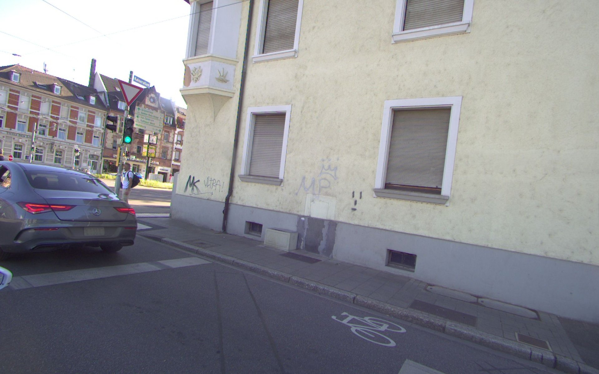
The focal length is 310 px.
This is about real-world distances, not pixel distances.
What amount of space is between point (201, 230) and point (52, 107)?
5450 centimetres

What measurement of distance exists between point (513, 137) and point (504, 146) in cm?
21

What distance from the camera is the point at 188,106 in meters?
10.3

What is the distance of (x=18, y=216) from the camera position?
13.3 feet

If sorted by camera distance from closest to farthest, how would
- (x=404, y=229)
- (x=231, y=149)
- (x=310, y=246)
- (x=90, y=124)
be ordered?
1. (x=404, y=229)
2. (x=310, y=246)
3. (x=231, y=149)
4. (x=90, y=124)

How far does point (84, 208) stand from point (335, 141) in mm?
5141

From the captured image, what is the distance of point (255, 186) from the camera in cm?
862

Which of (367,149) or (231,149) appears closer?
(367,149)

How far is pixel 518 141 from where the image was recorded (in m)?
5.53

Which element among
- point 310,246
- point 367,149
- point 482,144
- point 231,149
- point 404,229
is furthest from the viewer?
point 231,149

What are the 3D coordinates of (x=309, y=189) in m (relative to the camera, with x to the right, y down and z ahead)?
(0.20, -0.14, 7.70)

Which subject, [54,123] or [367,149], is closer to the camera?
[367,149]

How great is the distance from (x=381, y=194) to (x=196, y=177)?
19.8 feet

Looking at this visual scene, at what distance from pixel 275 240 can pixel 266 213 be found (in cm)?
98

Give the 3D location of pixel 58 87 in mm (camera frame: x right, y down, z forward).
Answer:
(-38069, -16336, 48357)

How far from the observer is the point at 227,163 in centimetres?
922

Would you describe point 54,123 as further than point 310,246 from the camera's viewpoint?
Yes

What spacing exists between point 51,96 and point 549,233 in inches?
2420

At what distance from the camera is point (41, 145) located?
47025 millimetres

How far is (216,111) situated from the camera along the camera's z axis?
31.2 ft

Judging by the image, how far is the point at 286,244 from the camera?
740cm

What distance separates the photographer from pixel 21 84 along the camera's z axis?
44783mm

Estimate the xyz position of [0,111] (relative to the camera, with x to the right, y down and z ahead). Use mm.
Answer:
(-41762, -11245, 42801)
